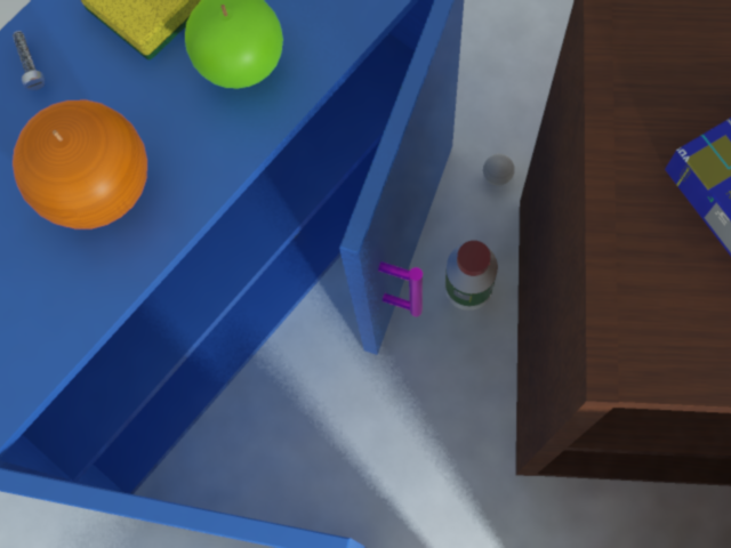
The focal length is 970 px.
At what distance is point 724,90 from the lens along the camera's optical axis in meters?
0.572

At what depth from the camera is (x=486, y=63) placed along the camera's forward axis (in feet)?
3.394

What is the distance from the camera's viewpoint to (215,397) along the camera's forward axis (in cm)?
93.6

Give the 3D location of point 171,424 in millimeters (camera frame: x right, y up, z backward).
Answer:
(-184, -143, -925)

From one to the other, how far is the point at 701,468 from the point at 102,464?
1.828 feet

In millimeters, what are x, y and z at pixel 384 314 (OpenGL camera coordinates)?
(17, -37, -891)

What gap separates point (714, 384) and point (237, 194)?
335 millimetres

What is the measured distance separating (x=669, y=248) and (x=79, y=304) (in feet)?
1.239

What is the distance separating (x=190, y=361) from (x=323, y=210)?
20.0cm

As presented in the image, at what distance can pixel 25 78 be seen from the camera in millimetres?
683

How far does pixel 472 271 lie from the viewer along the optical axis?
0.863 metres

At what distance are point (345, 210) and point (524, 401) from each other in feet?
0.895

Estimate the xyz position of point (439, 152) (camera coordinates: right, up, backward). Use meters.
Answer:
(0.069, 0.114, -0.906)

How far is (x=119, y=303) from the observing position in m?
0.645

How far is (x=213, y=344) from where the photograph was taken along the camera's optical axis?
3.105 feet

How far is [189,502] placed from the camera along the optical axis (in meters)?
0.912

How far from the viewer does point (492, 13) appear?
3.452 feet
